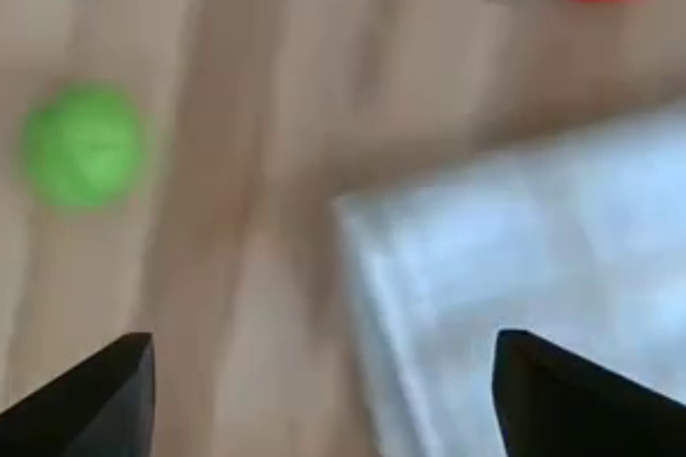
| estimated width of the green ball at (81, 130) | 47 mm |
